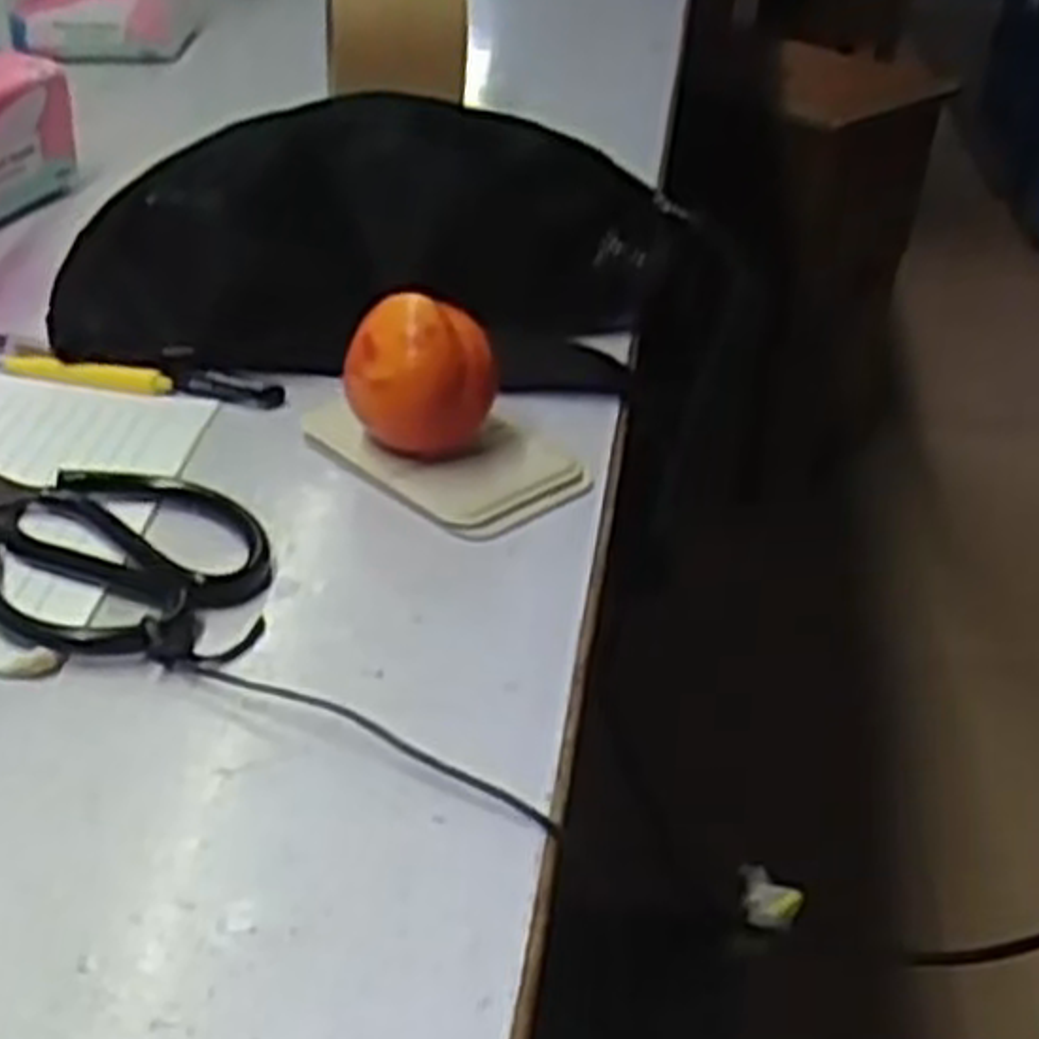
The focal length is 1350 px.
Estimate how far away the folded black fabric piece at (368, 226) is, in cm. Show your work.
Endpoints: (68, 247), (737, 290)
Actual size: about 29.7 cm
Size in the image = sqrt((737 - 68)^2 + (290 - 247)^2) = 670 px
Depth = focal length * actual size / size in the image = 1350 * 29.7 / 670 = 59.8 cm
